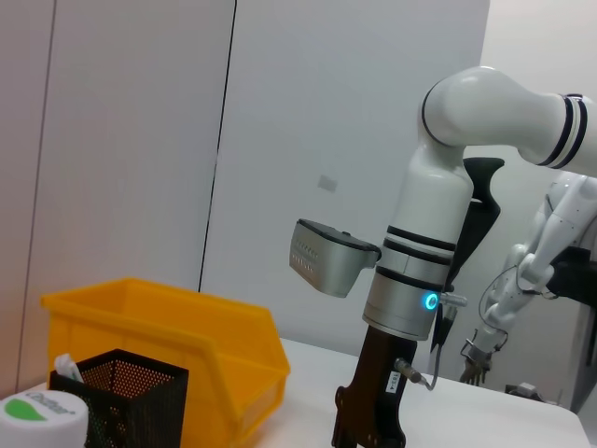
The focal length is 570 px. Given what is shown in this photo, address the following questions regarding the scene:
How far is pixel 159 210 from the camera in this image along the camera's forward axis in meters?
0.810

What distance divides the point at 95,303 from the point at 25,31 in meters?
0.270

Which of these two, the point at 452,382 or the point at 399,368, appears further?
the point at 452,382

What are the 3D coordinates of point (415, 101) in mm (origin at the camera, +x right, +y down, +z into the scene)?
(188, -191, 872)

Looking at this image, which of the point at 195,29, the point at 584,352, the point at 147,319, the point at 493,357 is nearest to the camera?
the point at 147,319

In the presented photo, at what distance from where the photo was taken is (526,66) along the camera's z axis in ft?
7.628

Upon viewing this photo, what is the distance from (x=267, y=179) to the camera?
0.936 metres

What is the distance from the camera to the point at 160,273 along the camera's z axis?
2.782ft

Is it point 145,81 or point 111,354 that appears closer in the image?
point 111,354

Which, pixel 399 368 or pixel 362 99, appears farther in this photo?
pixel 362 99

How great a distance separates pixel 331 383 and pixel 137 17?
522 millimetres

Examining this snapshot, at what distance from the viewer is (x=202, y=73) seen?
85.9cm

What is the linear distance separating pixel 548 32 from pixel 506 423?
79.36 inches

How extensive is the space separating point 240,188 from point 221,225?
7.1cm

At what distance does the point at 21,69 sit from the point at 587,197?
1.713 m

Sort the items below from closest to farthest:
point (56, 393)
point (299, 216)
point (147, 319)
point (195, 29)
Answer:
point (56, 393), point (147, 319), point (195, 29), point (299, 216)

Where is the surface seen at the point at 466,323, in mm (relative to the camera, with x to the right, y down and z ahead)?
(775, 431, 2539)

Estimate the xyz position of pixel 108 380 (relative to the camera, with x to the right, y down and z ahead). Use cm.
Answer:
(-14.7, 12.4, 46.0)

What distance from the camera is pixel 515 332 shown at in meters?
2.416

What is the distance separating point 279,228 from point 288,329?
0.169m

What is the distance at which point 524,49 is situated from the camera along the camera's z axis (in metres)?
2.312

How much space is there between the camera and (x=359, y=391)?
1.668 ft

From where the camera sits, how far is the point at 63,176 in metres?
0.615
